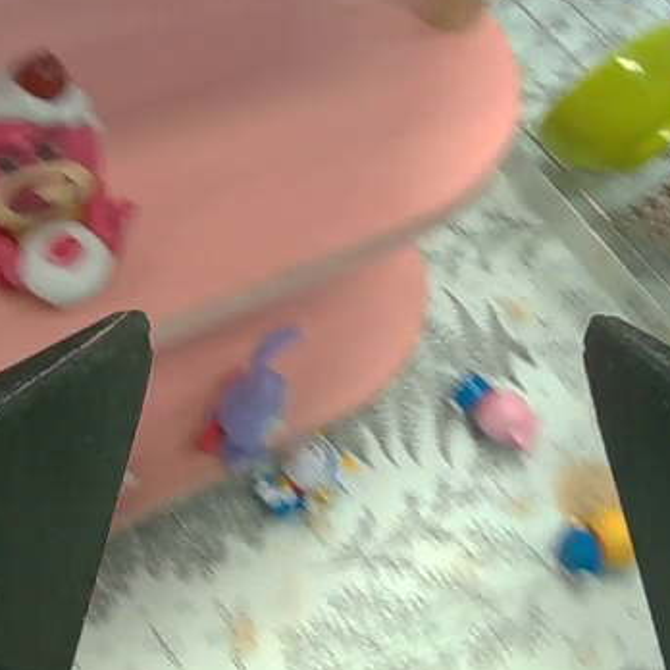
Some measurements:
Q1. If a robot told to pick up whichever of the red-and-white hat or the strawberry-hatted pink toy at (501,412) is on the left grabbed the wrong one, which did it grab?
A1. the strawberry-hatted pink toy

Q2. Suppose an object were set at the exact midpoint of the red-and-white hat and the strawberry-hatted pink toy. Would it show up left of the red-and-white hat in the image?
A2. no

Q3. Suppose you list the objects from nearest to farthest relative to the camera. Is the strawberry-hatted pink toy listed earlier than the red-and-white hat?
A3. no

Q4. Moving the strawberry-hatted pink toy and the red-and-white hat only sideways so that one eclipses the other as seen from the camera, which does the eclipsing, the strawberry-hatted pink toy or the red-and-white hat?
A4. the red-and-white hat

